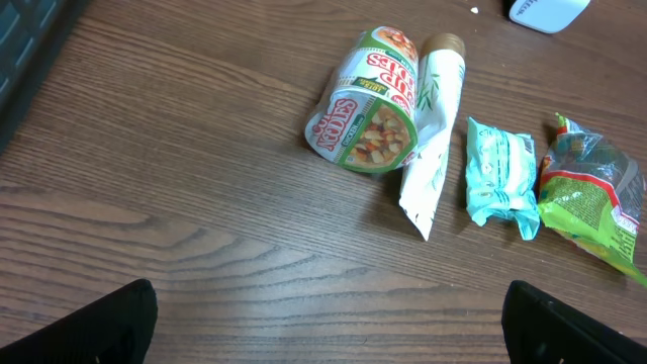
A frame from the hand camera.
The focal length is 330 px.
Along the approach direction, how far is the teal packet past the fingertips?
22.6 cm

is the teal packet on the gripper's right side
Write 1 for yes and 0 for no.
1

